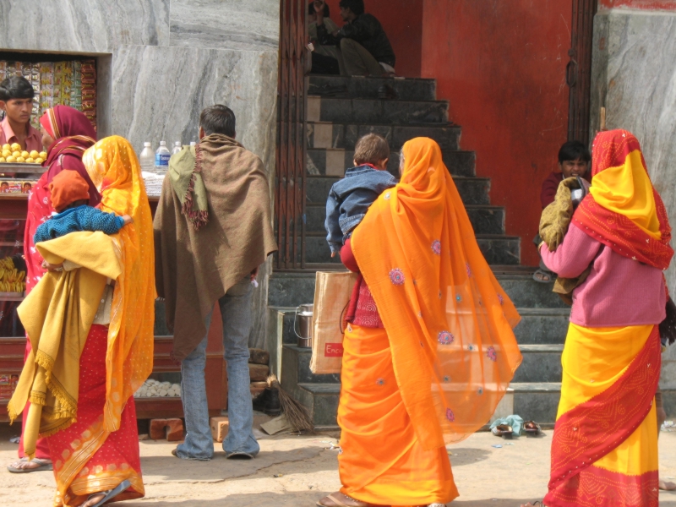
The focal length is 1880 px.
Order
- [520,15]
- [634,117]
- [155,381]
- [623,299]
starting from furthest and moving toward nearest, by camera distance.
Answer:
[520,15]
[634,117]
[155,381]
[623,299]

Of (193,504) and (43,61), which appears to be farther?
(43,61)

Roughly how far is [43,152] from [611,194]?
502 centimetres

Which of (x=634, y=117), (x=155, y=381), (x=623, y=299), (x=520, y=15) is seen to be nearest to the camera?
(x=623, y=299)

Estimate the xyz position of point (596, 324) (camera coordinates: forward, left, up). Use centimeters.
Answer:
(870, -120, -33)

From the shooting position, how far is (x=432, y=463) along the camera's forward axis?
28.9 ft

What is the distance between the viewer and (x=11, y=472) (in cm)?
1021

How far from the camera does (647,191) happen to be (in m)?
8.64

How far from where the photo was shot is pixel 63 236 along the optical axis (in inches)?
342

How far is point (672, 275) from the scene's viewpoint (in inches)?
577

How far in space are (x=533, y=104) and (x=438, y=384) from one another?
8.77 m

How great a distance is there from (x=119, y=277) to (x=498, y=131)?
9916mm

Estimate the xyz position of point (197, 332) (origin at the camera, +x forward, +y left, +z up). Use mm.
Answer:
(10789, 809, -454)

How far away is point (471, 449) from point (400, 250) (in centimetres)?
322

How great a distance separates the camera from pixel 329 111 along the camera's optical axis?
19.1m

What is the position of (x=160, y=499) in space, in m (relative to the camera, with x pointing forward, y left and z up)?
(9.42, 0.89, -1.24)

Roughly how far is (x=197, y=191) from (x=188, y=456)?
5.19 feet

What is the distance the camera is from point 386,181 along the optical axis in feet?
31.8

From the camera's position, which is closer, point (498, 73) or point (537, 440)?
point (537, 440)

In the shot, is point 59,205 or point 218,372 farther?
point 218,372

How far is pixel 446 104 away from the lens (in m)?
20.3

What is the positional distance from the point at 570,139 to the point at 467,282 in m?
6.53

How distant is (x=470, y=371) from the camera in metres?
9.19
